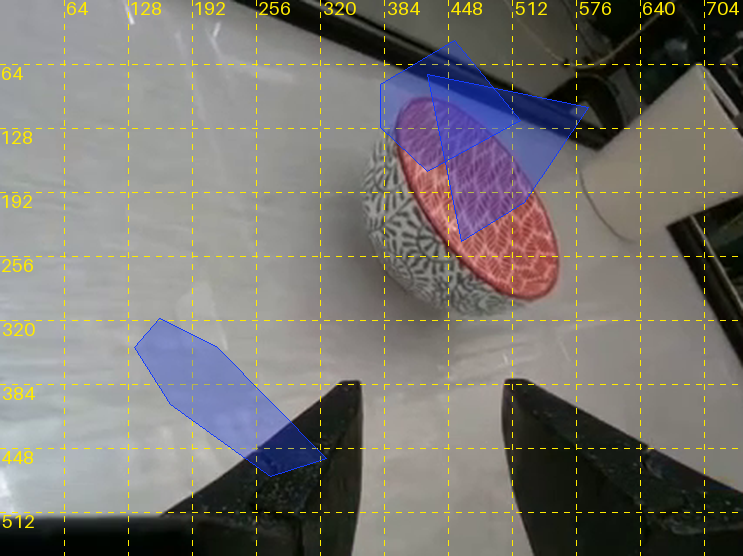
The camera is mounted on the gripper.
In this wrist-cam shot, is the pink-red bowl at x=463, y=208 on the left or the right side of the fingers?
Right
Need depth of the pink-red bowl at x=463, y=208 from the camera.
Around 0.344m
